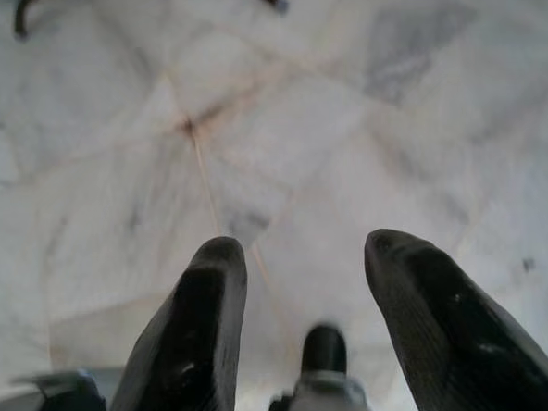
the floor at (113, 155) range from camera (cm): 78.5
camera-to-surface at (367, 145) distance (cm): 69.0
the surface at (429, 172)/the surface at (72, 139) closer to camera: surface at (429, 172)
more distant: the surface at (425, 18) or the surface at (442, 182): surface at (425, 18)
